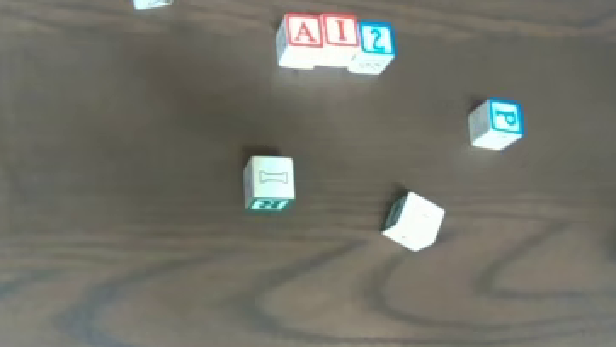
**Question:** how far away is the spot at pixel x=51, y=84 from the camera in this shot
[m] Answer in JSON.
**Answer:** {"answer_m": 0.387}

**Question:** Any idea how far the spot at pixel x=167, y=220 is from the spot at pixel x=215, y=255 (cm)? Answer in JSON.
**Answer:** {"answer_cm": 4.2}

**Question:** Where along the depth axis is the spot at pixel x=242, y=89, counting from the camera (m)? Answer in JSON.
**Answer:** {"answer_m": 0.435}

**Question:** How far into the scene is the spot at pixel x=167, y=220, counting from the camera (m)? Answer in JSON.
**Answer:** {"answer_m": 0.380}

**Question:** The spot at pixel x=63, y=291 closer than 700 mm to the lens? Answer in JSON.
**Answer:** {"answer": true}

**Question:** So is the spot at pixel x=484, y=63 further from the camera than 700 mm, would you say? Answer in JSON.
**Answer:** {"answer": false}

